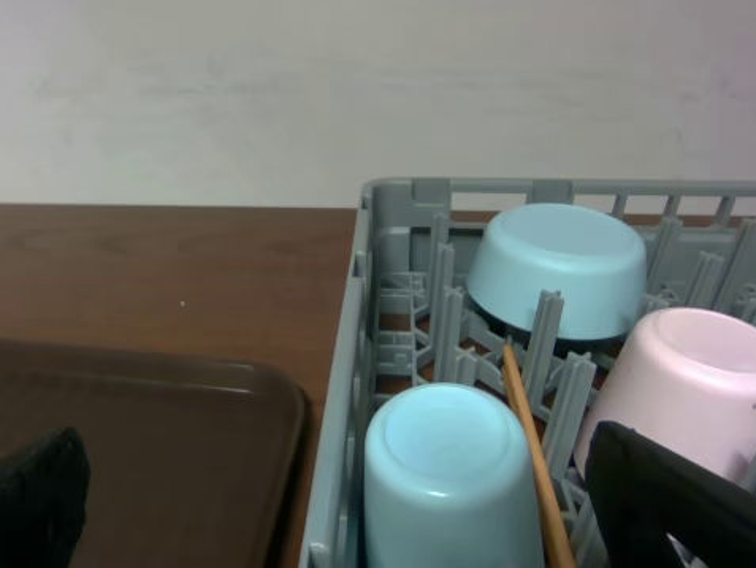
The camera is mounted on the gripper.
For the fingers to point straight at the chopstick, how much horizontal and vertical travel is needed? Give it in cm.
Translate 10.3 cm to the right and 12.7 cm down.
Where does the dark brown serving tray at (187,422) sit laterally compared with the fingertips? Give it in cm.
8.8 cm to the left, more or less.
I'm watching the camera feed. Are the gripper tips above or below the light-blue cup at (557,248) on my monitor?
The gripper tips appear below the light-blue cup at (557,248) in the photo.
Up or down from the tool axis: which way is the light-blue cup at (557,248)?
In the gripper frame, pointing straight at the light-blue cup at (557,248) requires the gripper to move down.
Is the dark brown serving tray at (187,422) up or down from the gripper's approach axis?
In the end effector's frame, pointing straight at the dark brown serving tray at (187,422) requires the gripper to move down.
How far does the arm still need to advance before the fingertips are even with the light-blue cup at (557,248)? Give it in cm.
22.1 cm more.
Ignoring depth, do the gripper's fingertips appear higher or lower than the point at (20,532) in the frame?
The gripper's fingertips are higher in the frame.
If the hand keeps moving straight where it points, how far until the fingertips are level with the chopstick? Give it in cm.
9.2 cm in the pointing direction.
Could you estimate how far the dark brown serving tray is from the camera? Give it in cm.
That's 32.4 cm.
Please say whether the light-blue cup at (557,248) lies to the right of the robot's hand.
yes
